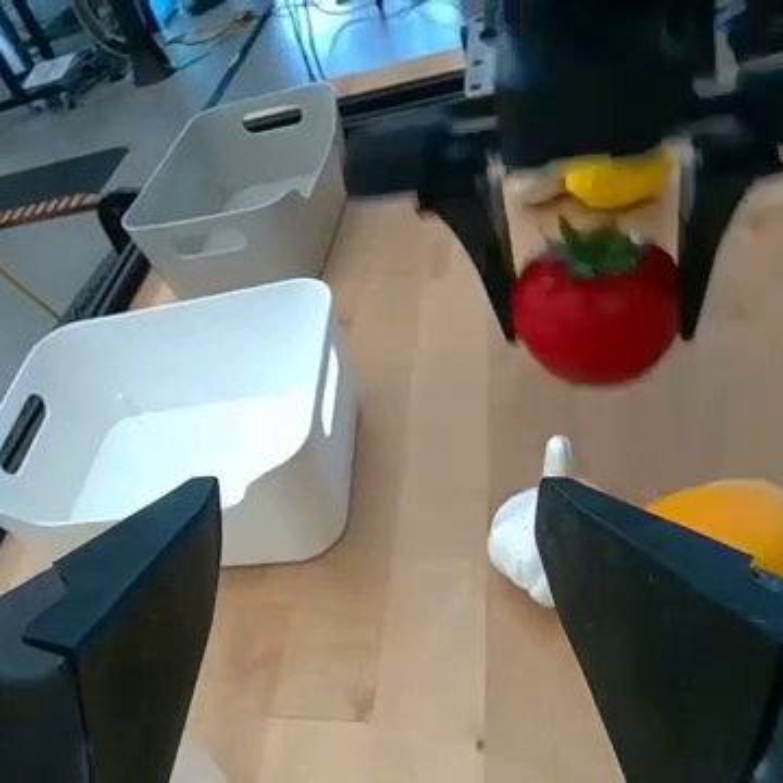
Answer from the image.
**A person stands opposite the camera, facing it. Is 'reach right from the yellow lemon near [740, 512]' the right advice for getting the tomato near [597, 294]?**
yes

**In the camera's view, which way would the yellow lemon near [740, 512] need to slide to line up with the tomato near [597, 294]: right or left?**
left

